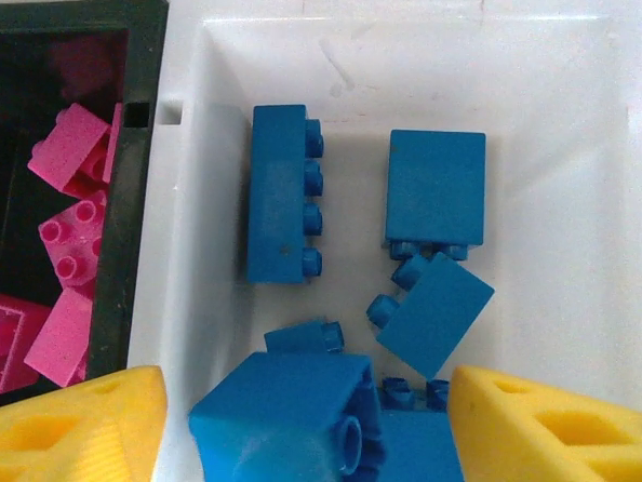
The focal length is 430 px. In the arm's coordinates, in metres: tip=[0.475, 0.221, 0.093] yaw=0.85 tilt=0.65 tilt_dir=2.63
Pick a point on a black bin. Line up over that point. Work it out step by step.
Black bin: at (67, 17)
Where the gripper would land: (317, 375)
Gap right in the picture ≈ -0.067 m
Gap up in the picture ≈ 0.098 m
Picture right, in the arm's axes = (cos(yaw), sin(yaw)) = (cos(0.85), sin(0.85)) = (0.660, 0.751)
Picture up, in the arm's axes = (-sin(yaw), cos(yaw)) = (-0.751, 0.660)
Move = gap right × picture right + gap up × picture up = -0.067 × (0.660, 0.751) + 0.098 × (-0.751, 0.660) = (-0.118, 0.014) m
New position = tip + move = (0.475, 0.221) + (-0.118, 0.014) = (0.357, 0.235) m
Length of the move = √((-0.118)² + 0.014²) = 0.119 m
Already lined up (within 0.02 m)? 0.119 ≥ 0.02, so no
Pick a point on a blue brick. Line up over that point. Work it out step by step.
Blue brick: at (283, 417)
Where the gripper would land: (317, 375)
Gap right in the picture ≈ -0.007 m
Gap up in the picture ≈ -0.007 m
Picture right, in the arm's axes = (cos(yaw), sin(yaw)) = (cos(0.85), sin(0.85)) = (0.660, 0.751)
Picture up, in the arm's axes = (-sin(yaw), cos(yaw)) = (-0.751, 0.660)
Move = gap right × picture right + gap up × picture up = -0.007 × (0.660, 0.751) + (-0.007) × (-0.751, 0.660) = (0.001, -0.010) m
New position = tip + move = (0.475, 0.221) + (0.001, -0.010) = (0.476, 0.211) m
Length of the move = √(0.001² + (-0.010)²) = 0.010 m
Already lined up (within 0.02 m)? 0.010 < 0.02, so yes
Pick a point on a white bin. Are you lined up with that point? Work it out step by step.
White bin: at (564, 93)
Where the gripper would land: (317, 375)
Gap right in the picture ≈ 0.069 m
Gap up in the picture ≈ 0.075 m
Picture right, in the arm's axes = (cos(yaw), sin(yaw)) = (cos(0.85), sin(0.85)) = (0.660, 0.751)
Picture up, in the arm's axes = (-sin(yaw), cos(yaw)) = (-0.751, 0.660)
Move = gap right × picture right + gap up × picture up = 0.069 × (0.660, 0.751) + 0.075 × (-0.751, 0.660) = (-0.011, 0.101) m
New position = tip + move = (0.475, 0.221) + (-0.011, 0.101) = (0.464, 0.322) m
Length of the move = √((-0.011)² + 0.101²) = 0.102 m
Lined up (within 0.02 m)? 0.102 ≥ 0.02, so no
